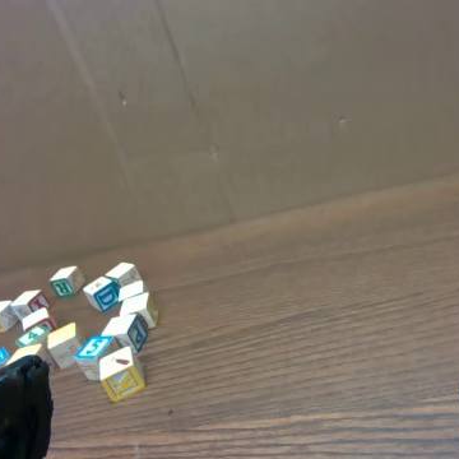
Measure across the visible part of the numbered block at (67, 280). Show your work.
Actual size ~ 4.5 cm
Endpoints: (55, 293), (78, 270)
Apparent size = sqrt((78 - 55)**2 + (293 - 270)**2) = 33 px
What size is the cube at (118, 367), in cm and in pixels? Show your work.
Actual size ~ 4.2 cm
Endpoints: (111, 353), (131, 394)
Apparent size = sqrt((131 - 111)**2 + (394 - 353)**2) = 46 px
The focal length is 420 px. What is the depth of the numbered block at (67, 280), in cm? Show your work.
Distance = focal length * actual size / apparent size = 420 * 4.5 / 33 = 57.3 cm
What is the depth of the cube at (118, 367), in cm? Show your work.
Distance = focal length * actual size / apparent size = 420 * 4.2 / 46 = 38.3 cm
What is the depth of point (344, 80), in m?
0.548
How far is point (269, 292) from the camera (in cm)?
45.8
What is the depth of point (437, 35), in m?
0.510
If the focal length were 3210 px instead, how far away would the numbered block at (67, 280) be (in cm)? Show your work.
Distance = focal length * actual size / apparent size = 3210 * 4.5 / 33 = 437.7 cm
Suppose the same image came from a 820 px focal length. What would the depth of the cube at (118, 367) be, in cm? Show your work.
Distance = focal length * actual size / apparent size = 820 * 4.2 / 46 = 74.9 cm
